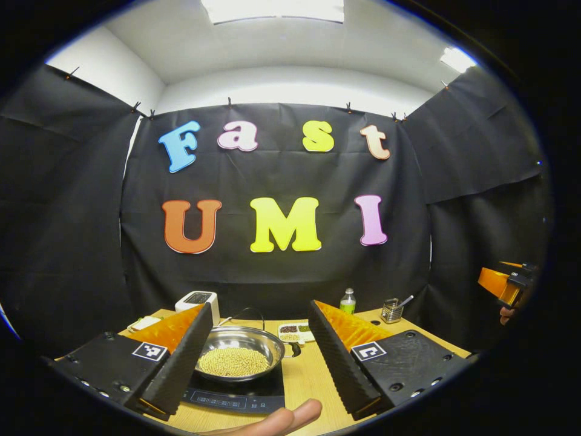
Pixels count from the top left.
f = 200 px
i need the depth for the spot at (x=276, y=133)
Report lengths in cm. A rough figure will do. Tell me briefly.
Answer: Relative to the camera, the spot at (x=276, y=133) sits at a depth of 98 cm.
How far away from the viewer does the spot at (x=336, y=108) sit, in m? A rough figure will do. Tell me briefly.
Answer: Measured from the camera, the spot at (x=336, y=108) is 1.06 m away.
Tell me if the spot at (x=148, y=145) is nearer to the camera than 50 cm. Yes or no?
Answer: no
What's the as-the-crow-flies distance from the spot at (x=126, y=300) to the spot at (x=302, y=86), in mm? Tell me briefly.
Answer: The Euclidean distance from the spot at (x=126, y=300) to the spot at (x=302, y=86) measures 1959 mm.
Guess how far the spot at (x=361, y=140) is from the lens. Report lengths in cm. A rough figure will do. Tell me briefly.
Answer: In this image, the depth of the spot at (x=361, y=140) is roughly 102 cm.
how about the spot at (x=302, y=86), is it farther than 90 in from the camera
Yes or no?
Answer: no
